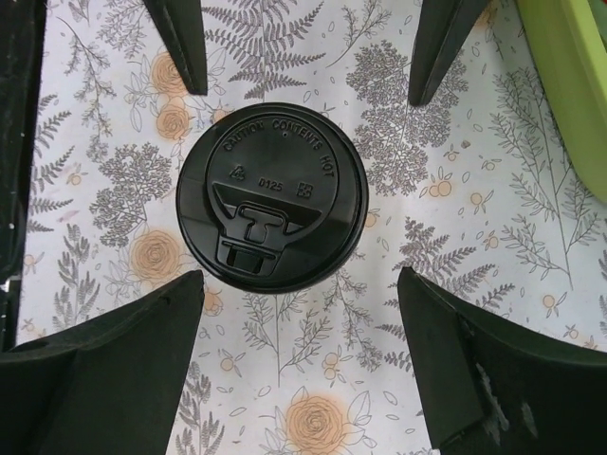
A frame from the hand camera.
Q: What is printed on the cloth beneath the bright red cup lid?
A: The lid is black; the cloth shows flowers and foliage.
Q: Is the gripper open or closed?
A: It is open.
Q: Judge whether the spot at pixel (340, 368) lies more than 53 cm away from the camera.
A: no
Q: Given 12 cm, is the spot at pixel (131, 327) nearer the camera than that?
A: yes
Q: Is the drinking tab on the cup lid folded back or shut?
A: It appears to be shut.
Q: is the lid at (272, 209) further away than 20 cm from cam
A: no
